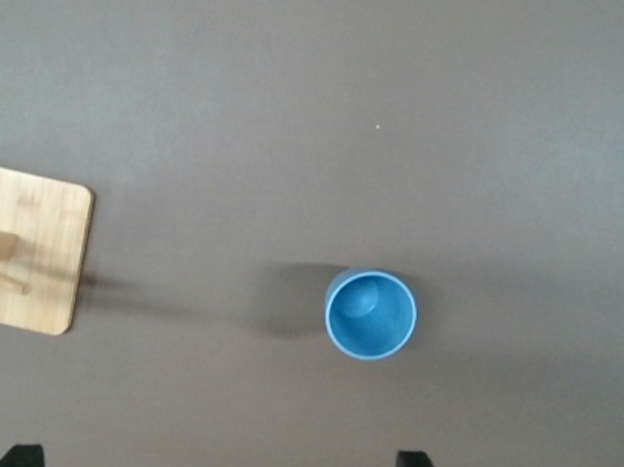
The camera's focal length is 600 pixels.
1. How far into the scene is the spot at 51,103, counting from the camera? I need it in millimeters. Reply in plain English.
Somewhere near 592 mm.
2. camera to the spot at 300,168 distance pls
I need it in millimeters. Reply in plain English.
It's about 618 mm away.
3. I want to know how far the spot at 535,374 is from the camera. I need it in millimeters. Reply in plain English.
The depth is 656 mm.
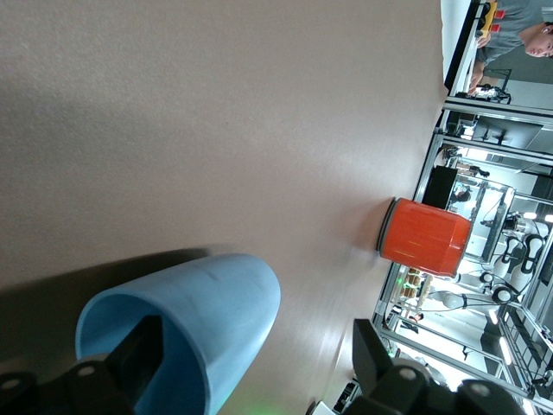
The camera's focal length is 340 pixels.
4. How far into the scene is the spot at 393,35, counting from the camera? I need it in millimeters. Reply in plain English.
Somewhere near 493 mm.
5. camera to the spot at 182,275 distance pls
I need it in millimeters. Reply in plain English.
It's about 170 mm away.
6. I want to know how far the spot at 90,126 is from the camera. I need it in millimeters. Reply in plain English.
The depth is 141 mm.
